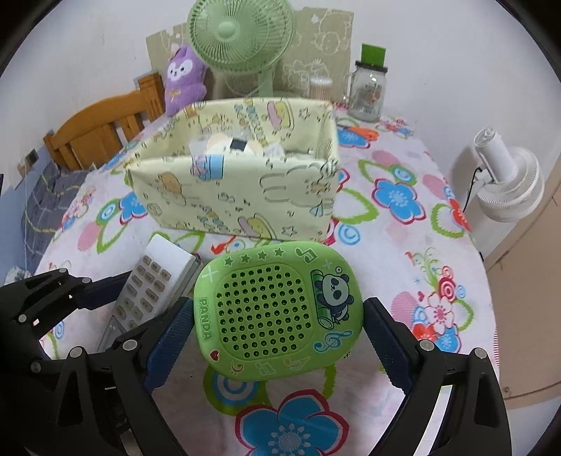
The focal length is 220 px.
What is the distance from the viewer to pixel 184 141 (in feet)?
0.802

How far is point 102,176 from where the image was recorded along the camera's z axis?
13.24 inches

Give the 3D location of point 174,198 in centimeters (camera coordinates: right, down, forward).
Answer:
(-9.8, -3.9, 18.3)

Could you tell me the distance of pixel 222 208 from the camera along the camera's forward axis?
185 mm

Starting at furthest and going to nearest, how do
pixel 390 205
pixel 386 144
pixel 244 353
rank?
pixel 386 144 > pixel 390 205 > pixel 244 353

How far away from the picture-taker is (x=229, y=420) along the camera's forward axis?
0.399ft

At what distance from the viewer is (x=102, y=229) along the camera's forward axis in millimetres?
244

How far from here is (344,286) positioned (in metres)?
0.110

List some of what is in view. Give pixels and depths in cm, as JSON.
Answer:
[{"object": "remote", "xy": [151, 288], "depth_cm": 12.2}, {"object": "speaker", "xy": [277, 309], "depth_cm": 10.5}]

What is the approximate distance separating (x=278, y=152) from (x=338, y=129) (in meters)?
0.213

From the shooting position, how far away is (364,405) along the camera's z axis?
0.124 metres

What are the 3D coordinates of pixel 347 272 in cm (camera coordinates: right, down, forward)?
(3.7, 1.8, 11.3)

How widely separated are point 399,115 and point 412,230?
447mm

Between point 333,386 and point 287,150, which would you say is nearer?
point 333,386

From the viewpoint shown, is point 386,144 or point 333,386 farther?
point 386,144

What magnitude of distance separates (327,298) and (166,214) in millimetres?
185

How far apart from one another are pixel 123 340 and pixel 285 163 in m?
0.138

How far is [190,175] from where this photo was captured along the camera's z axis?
154 mm
